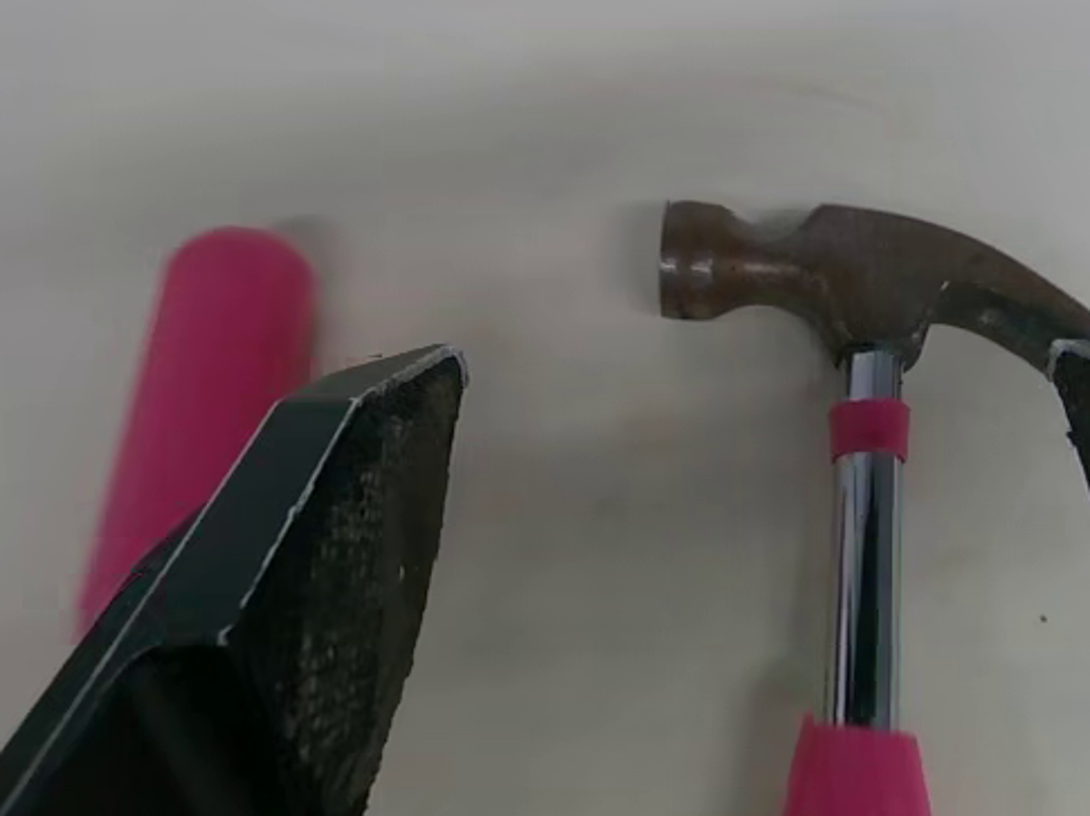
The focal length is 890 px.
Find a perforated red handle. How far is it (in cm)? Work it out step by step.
Pixel: (857, 805)
Edges: (789, 790), (927, 790)
Span in pixels = 927 − 789 = 138 px
True span ≈ 1.7 cm
Depth = focal length × true span ÷ span in pixels = 890 × 1.7 ÷ 138 = 11.0 cm
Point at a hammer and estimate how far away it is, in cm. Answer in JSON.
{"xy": [873, 277], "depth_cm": 13.5}
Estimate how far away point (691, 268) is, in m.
0.134
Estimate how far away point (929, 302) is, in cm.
13.4
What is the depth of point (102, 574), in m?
0.117
